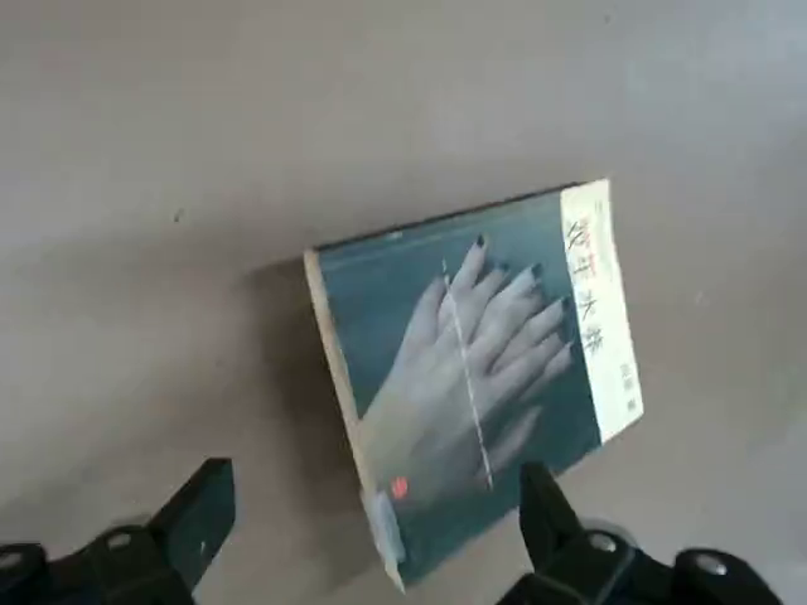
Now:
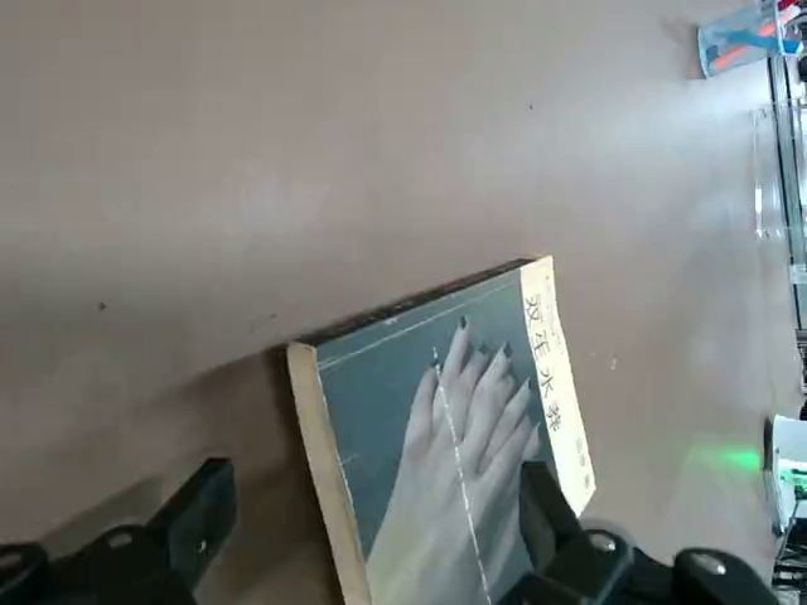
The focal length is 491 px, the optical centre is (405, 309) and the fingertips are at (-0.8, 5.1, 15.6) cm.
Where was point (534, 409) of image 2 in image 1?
[566, 328]
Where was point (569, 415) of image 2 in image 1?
[615, 339]
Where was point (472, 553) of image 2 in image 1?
[474, 440]
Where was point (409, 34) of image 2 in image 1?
out of view
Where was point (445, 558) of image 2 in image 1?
[443, 439]
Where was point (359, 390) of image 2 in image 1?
[360, 289]
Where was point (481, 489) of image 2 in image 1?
[489, 389]
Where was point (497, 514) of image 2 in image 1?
[507, 413]
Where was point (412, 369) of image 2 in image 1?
[418, 277]
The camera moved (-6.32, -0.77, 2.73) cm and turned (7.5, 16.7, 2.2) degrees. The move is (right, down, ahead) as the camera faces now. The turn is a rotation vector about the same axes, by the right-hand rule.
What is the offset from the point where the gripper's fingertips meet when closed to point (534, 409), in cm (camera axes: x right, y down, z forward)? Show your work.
In image 1: (566, 328)
Lens distortion: small
With the camera's turn undone = (566, 328) rotated by (-7.5, -16.7, -2.2) degrees = (420, 388)
Disparity in x = 420 - 534 = -114 px
Pixels from centre = 420 - 405 = 15 px
Depth = (focal length * move right - pixels from centre * move ahead) / disparity = (491 * (-6.32) - 15 * 2.73) / (-114) = (-3103.12 - 40.95) / (-114) = -3144.07 / (-114) = 27.6 cm
Right of the camera = (x - centre x) * depth / focal length = (534 - 405) * 27.6 / 491 = 7.3 cm
Down from the camera = (y - centre y) * depth / focal length = (409 - 309) * 27.6 / 491 = 5.6 cm
Offset = (right, down, depth) - fingertips = (7.3, 5.6, 27.6) - (-0.8, 5.1, 15.6) = (8.1, 0.5, 12.0) cm
Would the fingertips close on that exact spot? no
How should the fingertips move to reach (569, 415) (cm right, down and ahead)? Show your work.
In image 1: (615, 339)
Lens distortion: small
With the camera's turn undone = (615, 339) rotated by (-7.5, -16.7, -2.2) degrees = (464, 395)
Disparity in x = 464 - 569 = -105 px
Pixels from centre = 464 - 405 = 59 px
Depth = (focal length * move right - pixels from centre * move ahead) / disparity = (491 * (-6.32) - 59 * 2.73) / (-105) = (-3103.12 - 161.07) / (-105) = -3264.19 / (-105) = 31.1 cm
Right of the camera = (x - centre x) * depth / focal length = (569 - 405) * 31.1 / 491 = 10.4 cm
Down from the camera = (y - centre y) * depth / focal length = (415 - 309) * 31.1 / 491 = 6.7 cm
Offset = (right, down, depth) - fingertips = (10.4, 6.7, 31.1) - (-0.8, 5.1, 15.6) = (11.2, 1.6, 15.5) cm
Would the fingertips close on that exact spot? no
